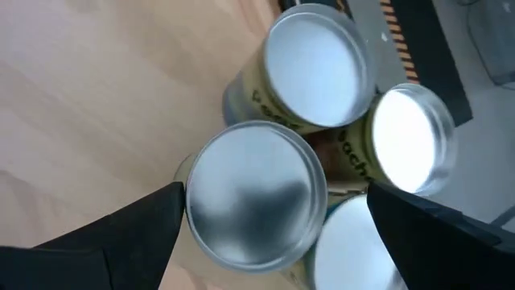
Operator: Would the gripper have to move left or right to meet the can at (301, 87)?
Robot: Right.
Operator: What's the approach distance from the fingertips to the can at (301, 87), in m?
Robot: 0.040 meters.
